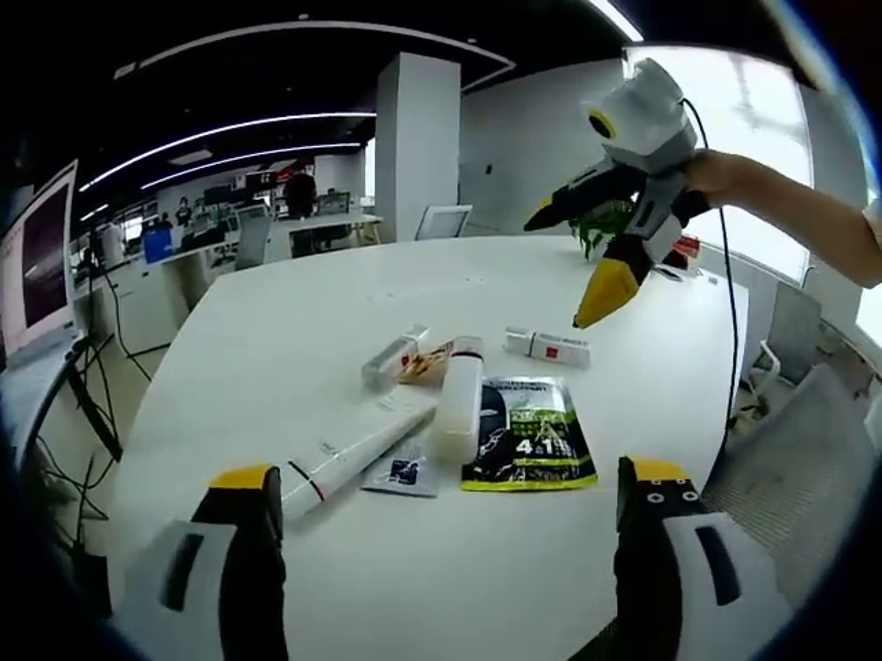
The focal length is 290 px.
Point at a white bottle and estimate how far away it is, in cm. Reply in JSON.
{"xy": [455, 406], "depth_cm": 24.1}
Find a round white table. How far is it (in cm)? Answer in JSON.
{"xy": [274, 318], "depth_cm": 49.0}
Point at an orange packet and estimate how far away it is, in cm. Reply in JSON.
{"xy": [429, 361], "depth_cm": 34.9}
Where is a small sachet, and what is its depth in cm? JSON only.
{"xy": [403, 471], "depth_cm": 22.3}
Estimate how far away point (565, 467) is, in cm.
21.9
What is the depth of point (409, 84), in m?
2.08
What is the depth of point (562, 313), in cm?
52.9
